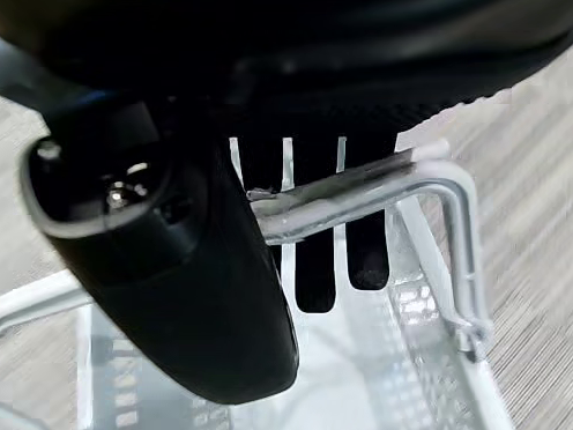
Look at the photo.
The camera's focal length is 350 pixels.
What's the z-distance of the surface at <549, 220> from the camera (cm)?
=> 64.2cm.
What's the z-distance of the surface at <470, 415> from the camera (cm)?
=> 18.7cm.
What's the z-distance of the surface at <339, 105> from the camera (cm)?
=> 6.4cm.
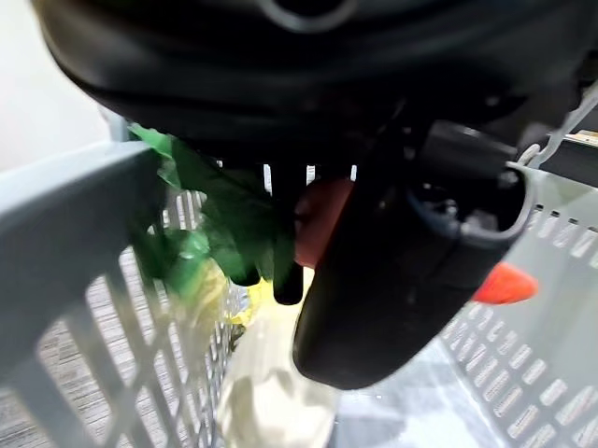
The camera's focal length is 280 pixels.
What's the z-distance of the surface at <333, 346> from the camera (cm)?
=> 7.7cm.
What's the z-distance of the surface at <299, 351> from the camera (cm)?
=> 8.7cm.
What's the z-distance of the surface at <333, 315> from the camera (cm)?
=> 7.2cm.
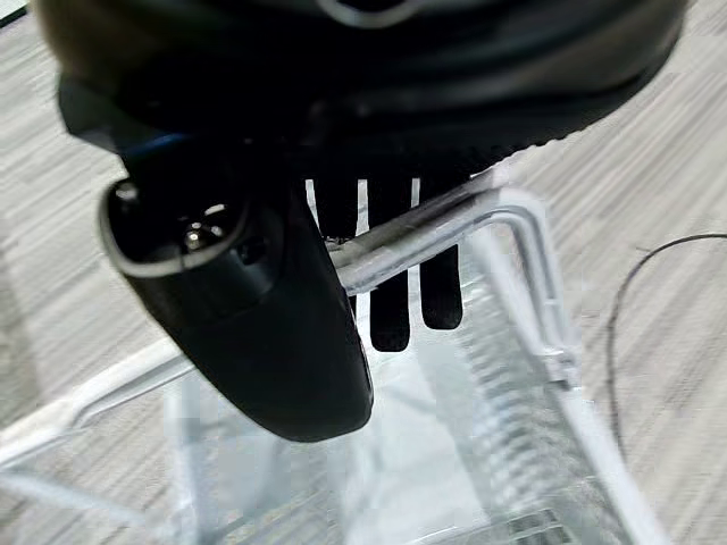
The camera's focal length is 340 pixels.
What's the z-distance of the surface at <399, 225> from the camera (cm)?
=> 10.2cm.
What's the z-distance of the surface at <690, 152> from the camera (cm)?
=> 73.7cm.
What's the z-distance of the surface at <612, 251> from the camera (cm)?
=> 67.8cm.
